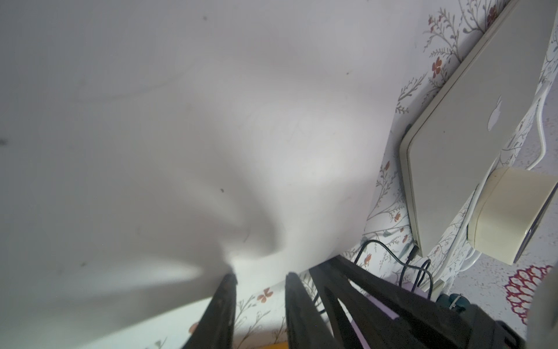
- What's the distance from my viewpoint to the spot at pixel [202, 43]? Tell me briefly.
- 2.2 in or so.
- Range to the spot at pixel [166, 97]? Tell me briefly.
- Roughly 2.2 in from the viewpoint.
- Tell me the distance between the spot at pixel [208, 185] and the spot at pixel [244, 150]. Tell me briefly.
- Somewhere around 0.7 in.
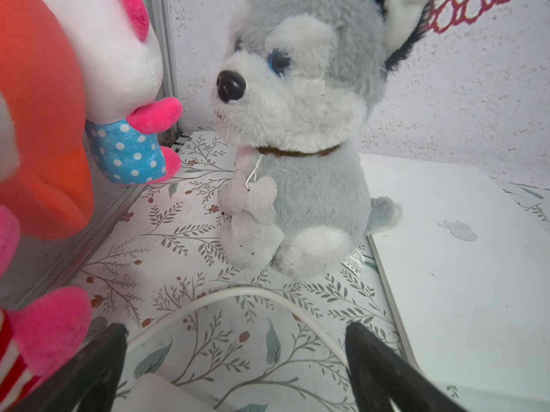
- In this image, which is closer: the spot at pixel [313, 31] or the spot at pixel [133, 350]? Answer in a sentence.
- The spot at pixel [313, 31] is closest.
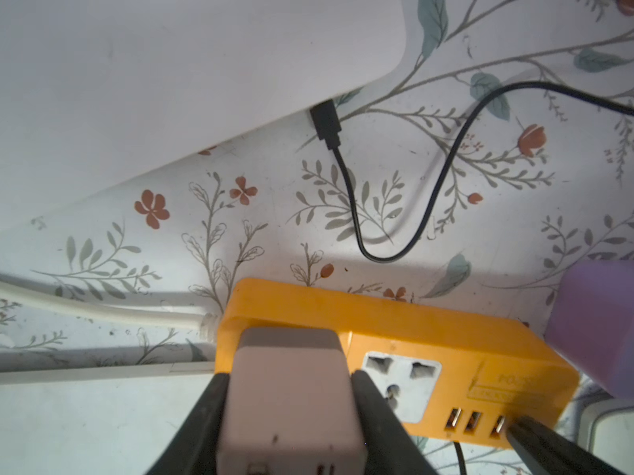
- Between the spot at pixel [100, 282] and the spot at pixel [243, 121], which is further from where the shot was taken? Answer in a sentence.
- The farther one is the spot at pixel [100, 282].
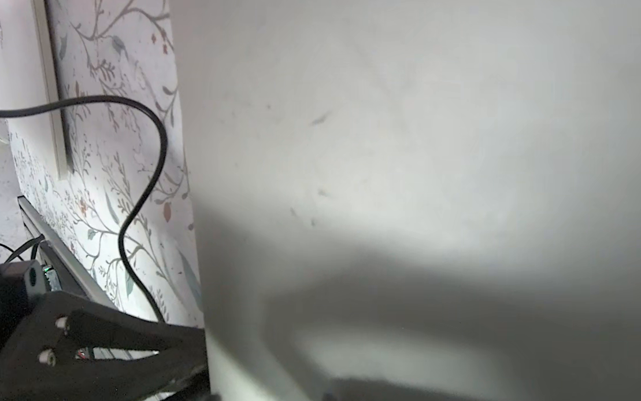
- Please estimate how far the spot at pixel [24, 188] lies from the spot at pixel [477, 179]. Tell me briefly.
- 25.7 in or so.
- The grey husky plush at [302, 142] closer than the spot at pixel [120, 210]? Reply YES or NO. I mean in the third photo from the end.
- YES
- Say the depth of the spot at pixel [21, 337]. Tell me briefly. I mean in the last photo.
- Maybe 4.5 in.
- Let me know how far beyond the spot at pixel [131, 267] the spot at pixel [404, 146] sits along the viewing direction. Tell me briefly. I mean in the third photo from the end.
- 8.5 in, approximately.
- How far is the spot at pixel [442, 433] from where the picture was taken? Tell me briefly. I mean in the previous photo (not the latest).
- Maybe 5.0 in.
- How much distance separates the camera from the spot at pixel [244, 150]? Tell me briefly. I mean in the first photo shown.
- Maybe 2.8 in.
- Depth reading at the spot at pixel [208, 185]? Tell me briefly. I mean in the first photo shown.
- 2.8 in or so.
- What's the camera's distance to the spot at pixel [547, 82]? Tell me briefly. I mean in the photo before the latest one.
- Depth: 4.3 in.
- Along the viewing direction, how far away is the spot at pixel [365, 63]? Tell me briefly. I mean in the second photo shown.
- About 5.2 in from the camera.
